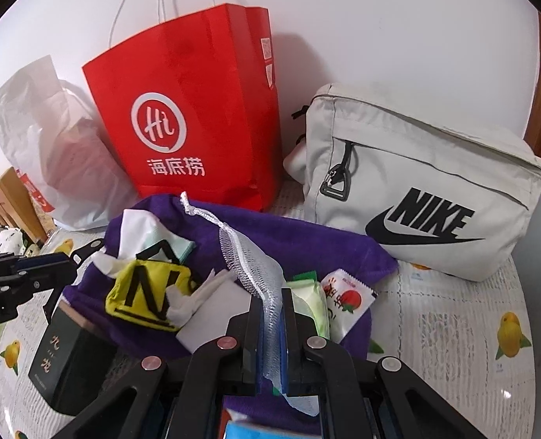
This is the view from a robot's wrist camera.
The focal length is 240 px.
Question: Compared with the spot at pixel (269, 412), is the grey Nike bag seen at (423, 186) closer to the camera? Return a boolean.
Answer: False

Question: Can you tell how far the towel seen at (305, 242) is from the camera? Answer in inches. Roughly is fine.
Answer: Approximately 11in

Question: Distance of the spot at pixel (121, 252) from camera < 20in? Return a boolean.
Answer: True

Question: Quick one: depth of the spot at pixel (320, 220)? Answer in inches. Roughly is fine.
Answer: Approximately 11in

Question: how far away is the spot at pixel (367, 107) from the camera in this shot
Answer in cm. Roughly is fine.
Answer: Approximately 21cm

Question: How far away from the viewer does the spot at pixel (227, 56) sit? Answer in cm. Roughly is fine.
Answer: Approximately 18cm

